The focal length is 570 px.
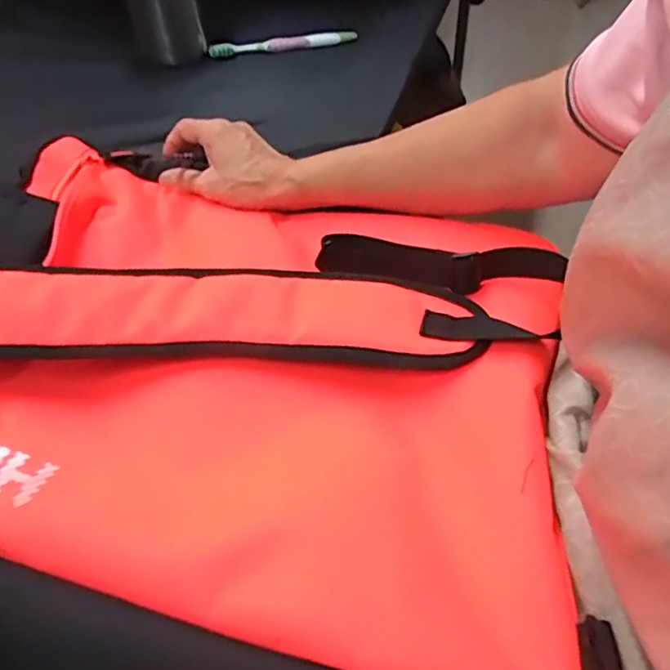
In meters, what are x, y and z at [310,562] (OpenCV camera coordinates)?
(-0.013, 0.119, 0.298)

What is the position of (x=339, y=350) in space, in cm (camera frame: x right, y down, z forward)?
(0.3, 1.0, 38.6)

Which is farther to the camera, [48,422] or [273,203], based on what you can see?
[273,203]

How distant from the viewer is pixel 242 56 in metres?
0.721

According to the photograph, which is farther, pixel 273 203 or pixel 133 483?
pixel 273 203

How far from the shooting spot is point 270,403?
0.384 meters

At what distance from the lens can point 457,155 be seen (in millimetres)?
432

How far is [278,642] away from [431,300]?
234 millimetres

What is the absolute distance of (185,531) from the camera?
0.313m

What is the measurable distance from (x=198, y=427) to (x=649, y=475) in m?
0.259

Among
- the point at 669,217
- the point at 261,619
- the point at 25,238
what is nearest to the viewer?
the point at 669,217

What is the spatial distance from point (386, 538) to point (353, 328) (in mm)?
144

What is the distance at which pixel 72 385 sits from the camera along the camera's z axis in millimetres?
394

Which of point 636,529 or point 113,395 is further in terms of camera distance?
point 113,395

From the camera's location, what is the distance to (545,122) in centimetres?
40.5

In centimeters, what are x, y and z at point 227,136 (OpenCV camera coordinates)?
(-9.2, -17.1, 49.2)

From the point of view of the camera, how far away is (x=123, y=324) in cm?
38.5

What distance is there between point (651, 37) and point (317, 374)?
275 millimetres

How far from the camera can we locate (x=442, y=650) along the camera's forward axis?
0.908 ft

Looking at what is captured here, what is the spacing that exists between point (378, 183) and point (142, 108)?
0.360m

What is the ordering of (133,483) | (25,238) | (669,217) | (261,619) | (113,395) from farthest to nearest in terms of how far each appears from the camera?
1. (25,238)
2. (113,395)
3. (133,483)
4. (261,619)
5. (669,217)

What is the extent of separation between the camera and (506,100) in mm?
418

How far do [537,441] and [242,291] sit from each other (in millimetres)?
223
